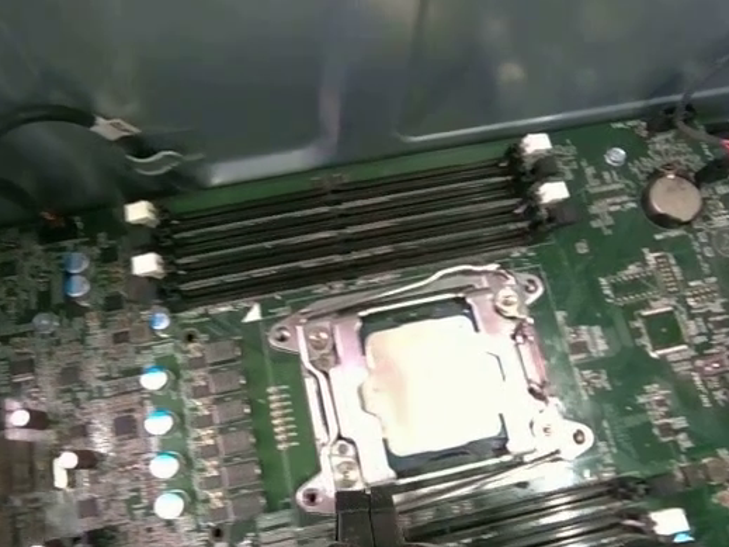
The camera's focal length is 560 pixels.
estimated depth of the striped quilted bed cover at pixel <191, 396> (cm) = Not in the image.
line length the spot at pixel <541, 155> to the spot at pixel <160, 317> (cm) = 15
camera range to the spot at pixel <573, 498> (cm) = 19
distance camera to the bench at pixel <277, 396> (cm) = Not visible.
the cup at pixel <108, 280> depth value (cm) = Not found.
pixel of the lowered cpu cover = <326, 373>
